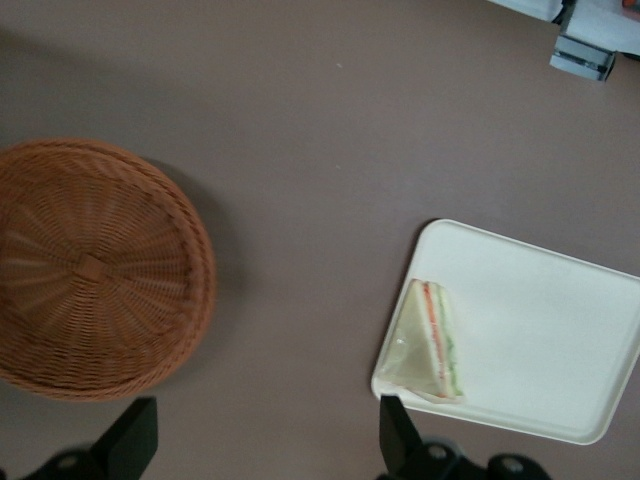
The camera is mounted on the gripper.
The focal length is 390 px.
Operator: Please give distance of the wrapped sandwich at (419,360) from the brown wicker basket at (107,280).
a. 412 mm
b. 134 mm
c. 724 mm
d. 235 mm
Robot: a. 412 mm
